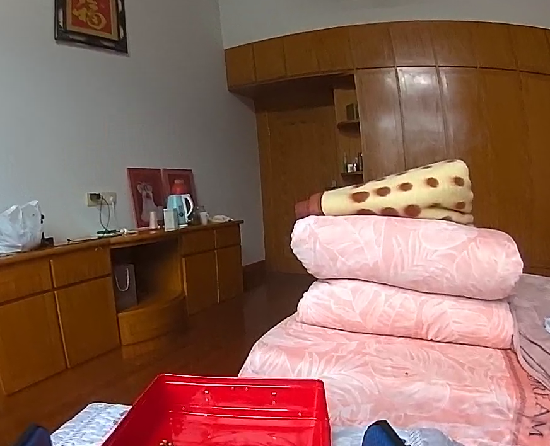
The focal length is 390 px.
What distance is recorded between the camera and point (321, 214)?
1.14 meters

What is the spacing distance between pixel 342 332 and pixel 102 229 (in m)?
1.95

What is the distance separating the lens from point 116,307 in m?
1.98

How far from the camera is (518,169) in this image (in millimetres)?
2896

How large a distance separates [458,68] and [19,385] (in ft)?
12.92

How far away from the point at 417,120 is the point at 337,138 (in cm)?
100.7

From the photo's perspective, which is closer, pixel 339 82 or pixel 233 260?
pixel 233 260

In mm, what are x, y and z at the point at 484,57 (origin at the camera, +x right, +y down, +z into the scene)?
(1915, -1598, 2925)

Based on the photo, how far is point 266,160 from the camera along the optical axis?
450.4cm

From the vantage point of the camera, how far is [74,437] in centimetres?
43.8

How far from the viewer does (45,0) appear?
6.555 feet

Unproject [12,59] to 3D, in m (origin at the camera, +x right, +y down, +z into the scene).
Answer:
(-1.475, -1.106, 1.811)

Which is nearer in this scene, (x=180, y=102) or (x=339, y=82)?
(x=180, y=102)

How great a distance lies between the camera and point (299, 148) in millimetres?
4304

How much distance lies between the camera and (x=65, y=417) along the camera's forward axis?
1228mm

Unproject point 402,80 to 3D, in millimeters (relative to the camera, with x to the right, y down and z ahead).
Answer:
(1192, -1351, 3282)

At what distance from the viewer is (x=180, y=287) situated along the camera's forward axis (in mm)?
2485

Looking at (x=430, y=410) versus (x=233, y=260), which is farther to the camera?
(x=233, y=260)

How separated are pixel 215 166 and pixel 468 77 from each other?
256.9cm

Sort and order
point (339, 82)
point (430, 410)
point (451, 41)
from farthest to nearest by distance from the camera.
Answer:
point (339, 82)
point (451, 41)
point (430, 410)

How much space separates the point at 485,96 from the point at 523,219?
1.09 meters

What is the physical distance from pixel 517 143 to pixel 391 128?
1.17 meters

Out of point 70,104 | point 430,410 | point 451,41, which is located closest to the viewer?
point 430,410
